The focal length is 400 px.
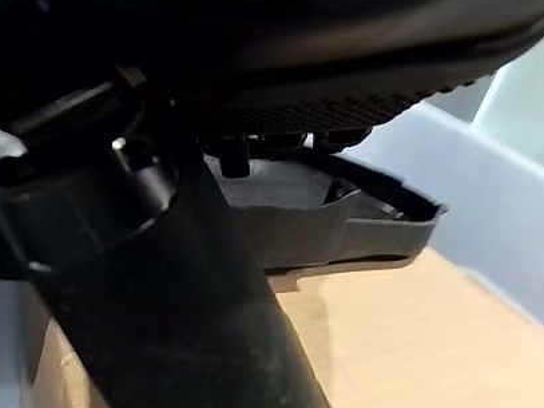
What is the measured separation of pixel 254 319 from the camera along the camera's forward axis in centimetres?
6.5

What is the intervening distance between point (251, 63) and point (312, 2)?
0.034 feet

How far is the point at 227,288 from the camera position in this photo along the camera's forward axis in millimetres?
61

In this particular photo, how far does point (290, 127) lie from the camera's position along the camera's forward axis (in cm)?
7.1

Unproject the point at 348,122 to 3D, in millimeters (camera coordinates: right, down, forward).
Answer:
(13, -15, 75)

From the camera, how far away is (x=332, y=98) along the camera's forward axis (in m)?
0.064

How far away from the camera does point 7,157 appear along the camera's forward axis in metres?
0.052

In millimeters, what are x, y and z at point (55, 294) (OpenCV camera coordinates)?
(-30, 13, 53)

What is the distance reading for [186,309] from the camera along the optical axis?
0.057 meters

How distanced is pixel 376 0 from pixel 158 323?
0.050 metres

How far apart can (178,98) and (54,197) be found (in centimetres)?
2.2

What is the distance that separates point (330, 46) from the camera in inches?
2.11

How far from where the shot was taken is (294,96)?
0.061m

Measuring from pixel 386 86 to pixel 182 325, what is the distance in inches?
1.82

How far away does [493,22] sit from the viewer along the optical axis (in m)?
0.056

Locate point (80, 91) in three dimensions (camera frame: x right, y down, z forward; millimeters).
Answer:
(-26, -15, 53)

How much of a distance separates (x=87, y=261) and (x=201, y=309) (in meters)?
0.017
